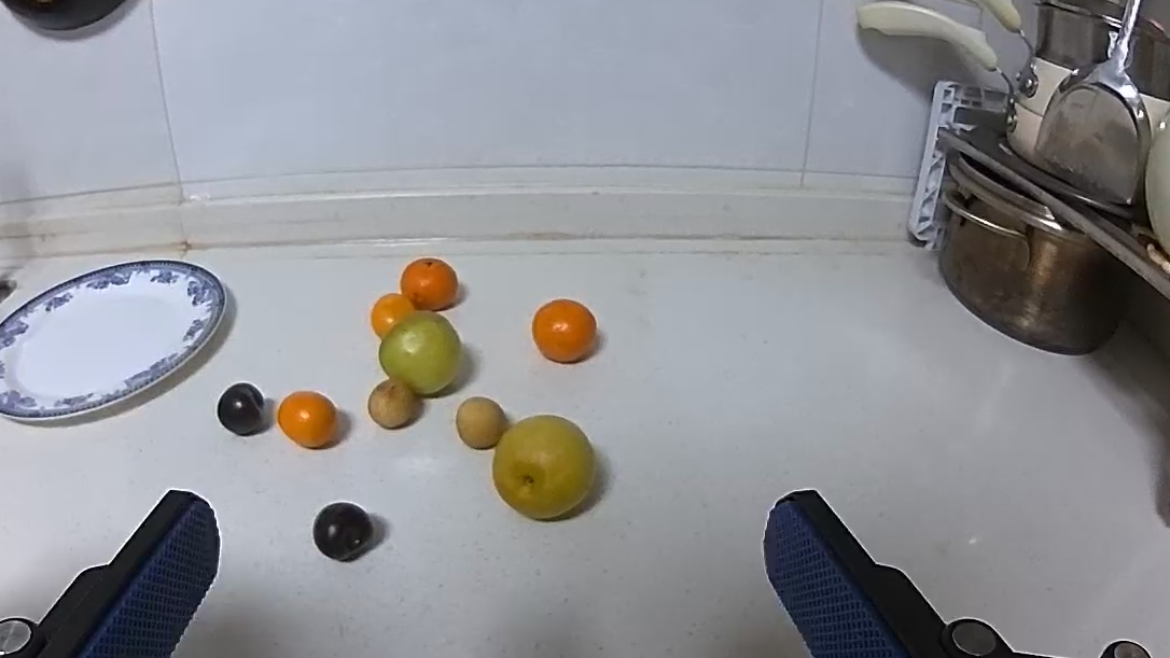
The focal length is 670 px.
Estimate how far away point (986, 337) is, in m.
0.424
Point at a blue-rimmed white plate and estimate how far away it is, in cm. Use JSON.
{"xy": [100, 339], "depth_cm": 44.8}
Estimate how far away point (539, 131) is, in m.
0.554
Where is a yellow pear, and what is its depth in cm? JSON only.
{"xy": [543, 467], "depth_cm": 29.0}
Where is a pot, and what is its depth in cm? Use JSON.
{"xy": [1021, 257], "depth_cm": 39.1}
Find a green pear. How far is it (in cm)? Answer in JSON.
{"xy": [418, 353], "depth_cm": 37.5}
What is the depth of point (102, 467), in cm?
33.5
